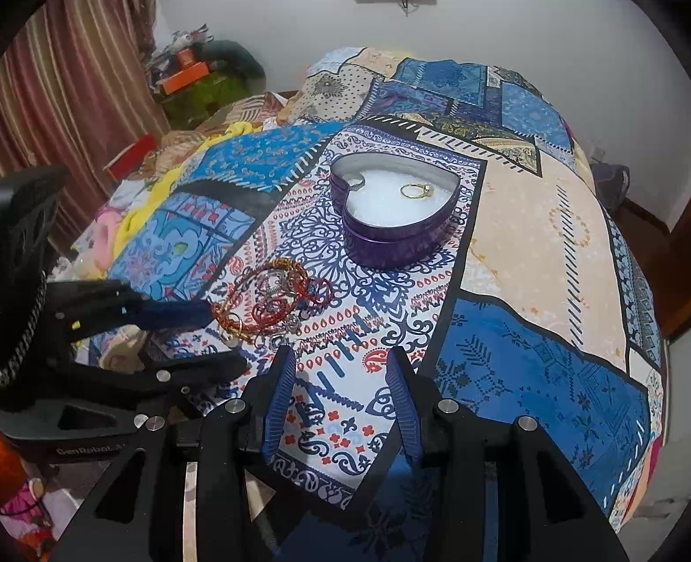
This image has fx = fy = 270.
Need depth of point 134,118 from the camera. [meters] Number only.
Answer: 1.155
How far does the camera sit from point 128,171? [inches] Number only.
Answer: 31.0
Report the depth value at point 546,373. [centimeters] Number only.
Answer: 11.3
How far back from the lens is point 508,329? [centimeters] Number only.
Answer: 13.3
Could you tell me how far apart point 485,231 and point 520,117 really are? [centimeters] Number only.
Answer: 57.6
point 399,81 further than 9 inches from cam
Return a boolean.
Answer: true
